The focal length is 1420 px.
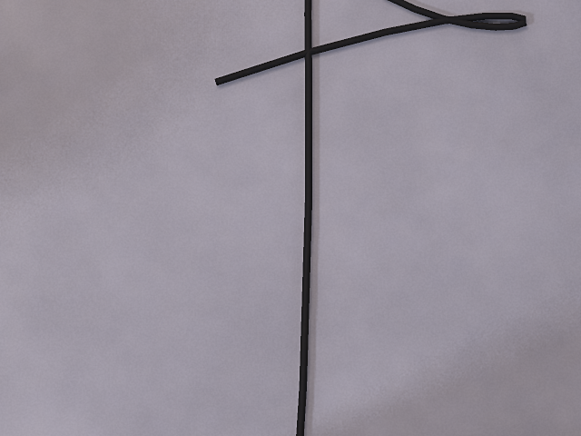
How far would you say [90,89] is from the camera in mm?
593

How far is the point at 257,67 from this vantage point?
595 millimetres

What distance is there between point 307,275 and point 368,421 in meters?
0.063

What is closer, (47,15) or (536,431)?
(536,431)

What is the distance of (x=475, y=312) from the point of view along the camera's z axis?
575 mm

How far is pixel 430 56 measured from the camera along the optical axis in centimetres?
60.3

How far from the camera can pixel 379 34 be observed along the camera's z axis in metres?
0.601

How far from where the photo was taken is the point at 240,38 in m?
0.601

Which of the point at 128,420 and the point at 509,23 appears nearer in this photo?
the point at 128,420

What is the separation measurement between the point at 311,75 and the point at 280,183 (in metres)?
0.048

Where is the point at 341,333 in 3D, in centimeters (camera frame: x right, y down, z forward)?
(2.1, 4.6, 57.0)

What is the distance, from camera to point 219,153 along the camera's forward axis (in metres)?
0.588

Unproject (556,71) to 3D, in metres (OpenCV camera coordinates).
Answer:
(0.113, -0.062, 0.603)

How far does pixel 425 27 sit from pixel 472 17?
0.021 m

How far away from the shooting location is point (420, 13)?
0.605 metres

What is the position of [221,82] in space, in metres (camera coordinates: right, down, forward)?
(-0.029, -0.057, 0.593)

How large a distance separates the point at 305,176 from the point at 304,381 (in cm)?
8.5

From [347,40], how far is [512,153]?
0.276 ft

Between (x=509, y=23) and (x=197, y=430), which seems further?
(x=509, y=23)

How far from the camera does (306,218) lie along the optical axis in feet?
1.900

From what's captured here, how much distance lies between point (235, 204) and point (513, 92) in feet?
0.417
